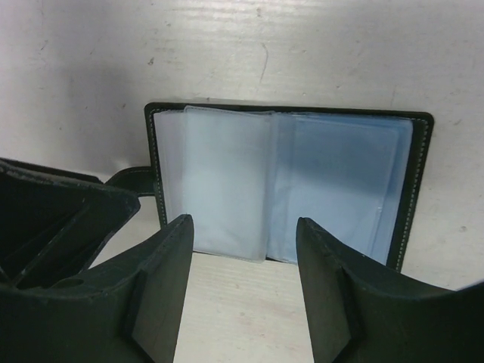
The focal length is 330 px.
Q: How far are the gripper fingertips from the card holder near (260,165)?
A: That's about 5.2 cm.
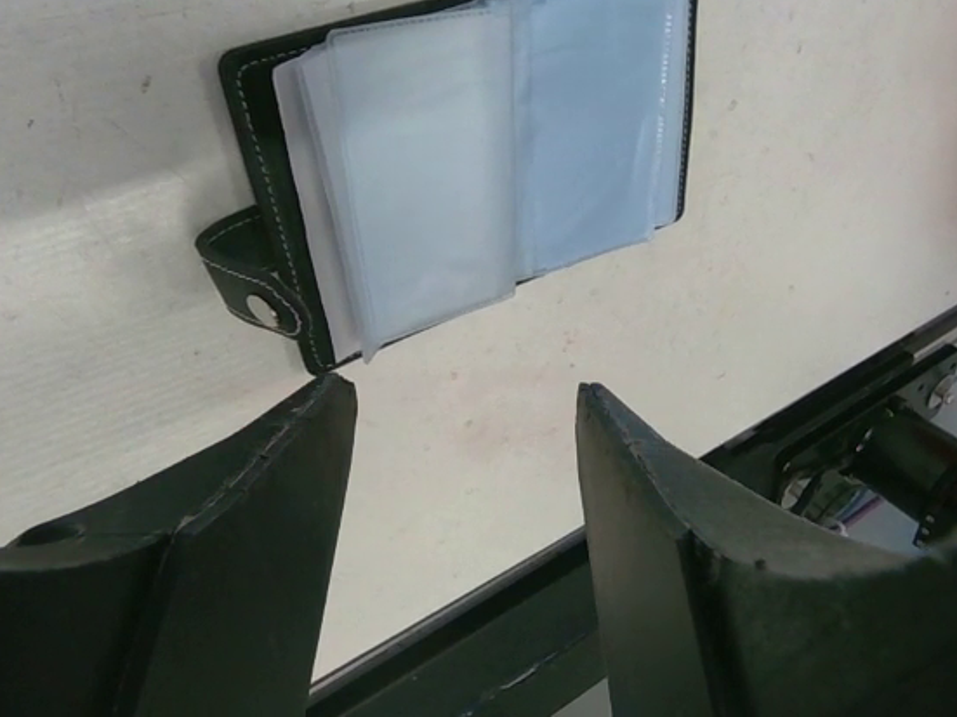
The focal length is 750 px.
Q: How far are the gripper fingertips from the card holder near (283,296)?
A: That's about 8.1 cm.
